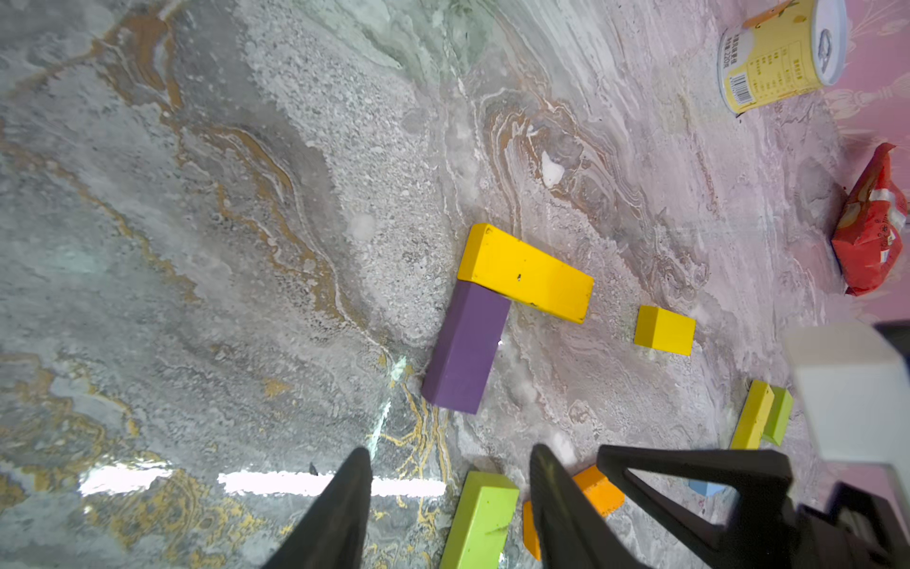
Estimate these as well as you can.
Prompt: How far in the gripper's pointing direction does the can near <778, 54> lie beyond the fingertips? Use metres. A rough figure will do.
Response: approx. 0.25 m

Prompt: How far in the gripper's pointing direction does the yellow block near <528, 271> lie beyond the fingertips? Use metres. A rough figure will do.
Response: approx. 0.10 m

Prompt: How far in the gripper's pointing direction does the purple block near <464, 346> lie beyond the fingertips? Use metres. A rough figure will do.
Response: approx. 0.07 m

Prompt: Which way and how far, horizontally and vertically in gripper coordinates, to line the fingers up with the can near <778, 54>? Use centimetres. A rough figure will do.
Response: 27 cm to the right / 12 cm up

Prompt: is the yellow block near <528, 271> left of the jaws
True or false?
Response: false

